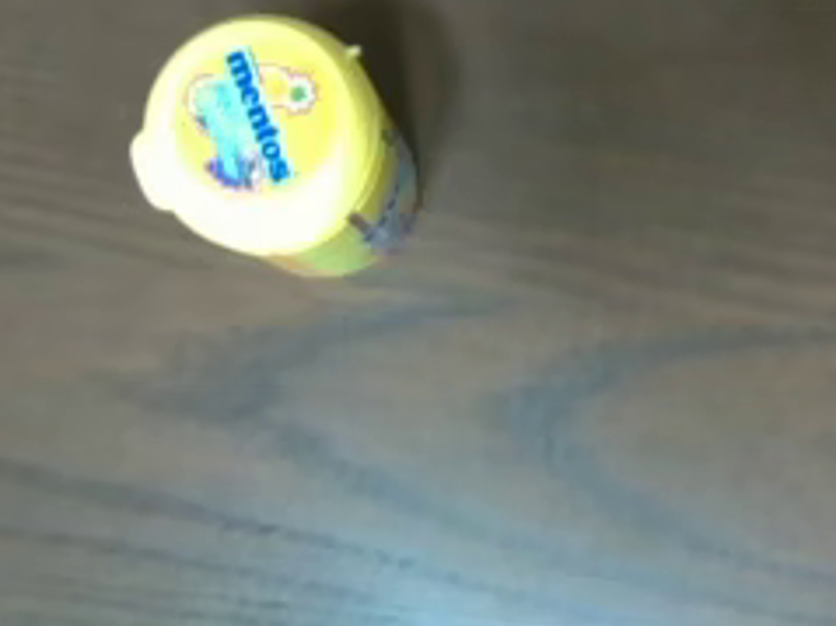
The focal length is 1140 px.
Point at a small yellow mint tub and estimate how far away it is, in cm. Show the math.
Pixel: (274, 162)
Opposite edges: (244, 254), (327, 32)
Apparent size = sqrt((327 - 244)^2 + (254 - 32)^2) = 237 px
Physical size ≈ 5.6 cm
Depth = focal length * physical size / apparent size = 1140 * 5.6 / 237 = 26.9 cm
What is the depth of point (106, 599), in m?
0.345
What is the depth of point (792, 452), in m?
0.341
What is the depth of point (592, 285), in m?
0.348
